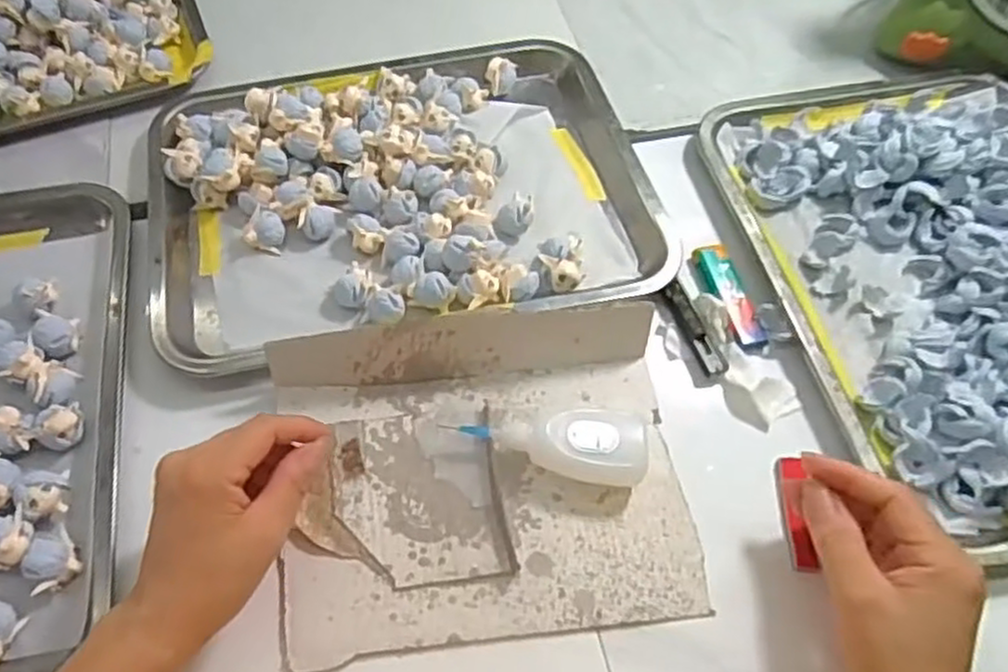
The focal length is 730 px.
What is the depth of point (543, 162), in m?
0.506
